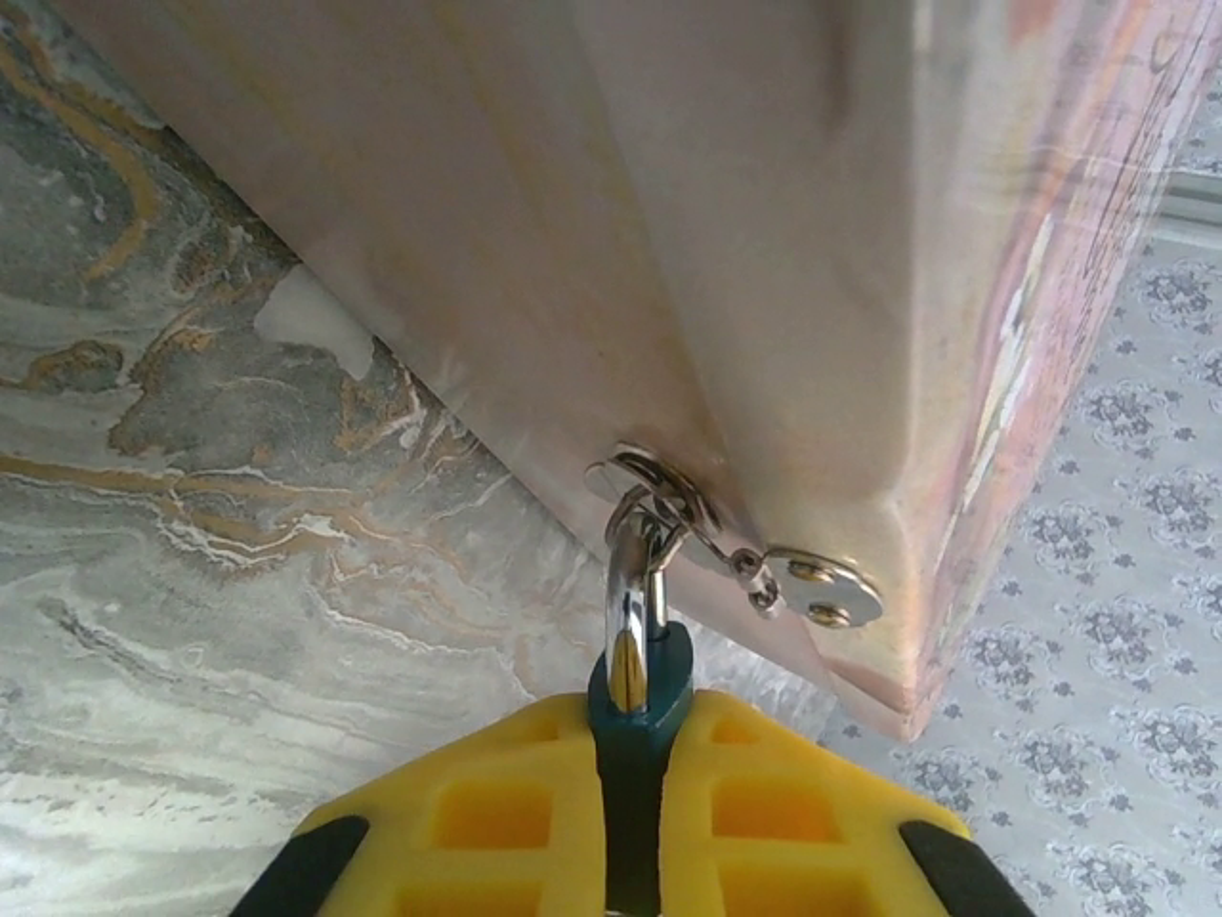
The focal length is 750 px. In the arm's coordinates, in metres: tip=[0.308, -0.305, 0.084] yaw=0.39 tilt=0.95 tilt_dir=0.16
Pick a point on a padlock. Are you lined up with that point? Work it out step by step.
Padlock: pixel (640, 692)
Going straight down, the gripper lands at: (308, 530)
Gap right in the picture ≈ -0.004 m
Gap up in the picture ≈ 0.018 m (measured parallel to the ground, though from here the point appears below the landing spot)
Picture right, in the arm's axes = (cos(yaw), sin(yaw)) = (cos(0.39), sin(0.39)) = (0.925, 0.380)
Picture up, in the arm's axes = (-sin(yaw), cos(yaw)) = (-0.380, 0.925)
Move = gap right × picture right + gap up × picture up = -0.004 × (0.925, 0.380) + 0.018 × (-0.380, 0.925) = (-0.011, 0.015) m
New position = tip + move = (0.308, -0.305) + (-0.011, 0.015) = (0.297, -0.290) m
Distance to move = √((-0.011)² + 0.015²) = 0.019 m
Lined up (within 0.02 m)? 0.019 < 0.02, so yes
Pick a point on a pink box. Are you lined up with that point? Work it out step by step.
Pink box: pixel (573, 230)
Going straight down, the gripper lands at: (308, 530)
Gap right in the picture ≈ 0.005 m
Gap up in the picture ≈ 0.062 m
Picture right, in the arm's axes = (cos(yaw), sin(yaw)) = (cos(0.39), sin(0.39)) = (0.925, 0.380)
Picture up, in the arm's axes = (-sin(yaw), cos(yaw)) = (-0.380, 0.925)
Move = gap right × picture right + gap up × picture up = 0.005 × (0.925, 0.380) + 0.062 × (-0.380, 0.925) = (-0.019, 0.059) m
New position = tip + move = (0.308, -0.305) + (-0.019, 0.059) = (0.289, -0.246) m
Distance to move = √((-0.019)² + 0.059²) = 0.062 m
Lined up (within 0.02 m)? 0.062 ≥ 0.02, so no
